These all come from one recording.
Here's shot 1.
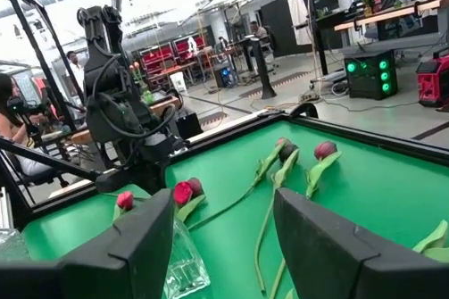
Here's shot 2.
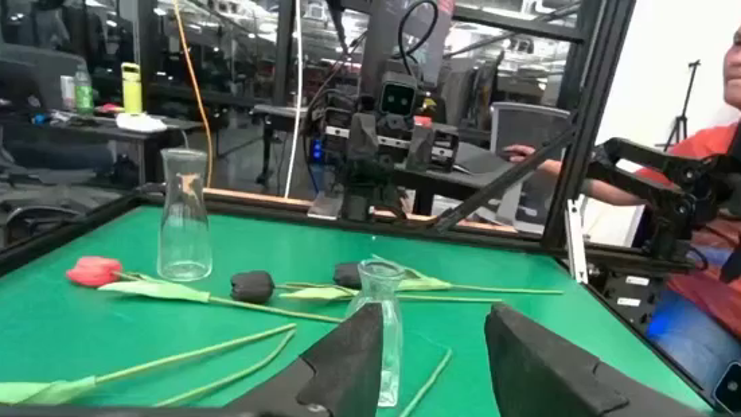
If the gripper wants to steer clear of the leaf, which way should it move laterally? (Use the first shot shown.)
left
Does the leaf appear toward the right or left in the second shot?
left
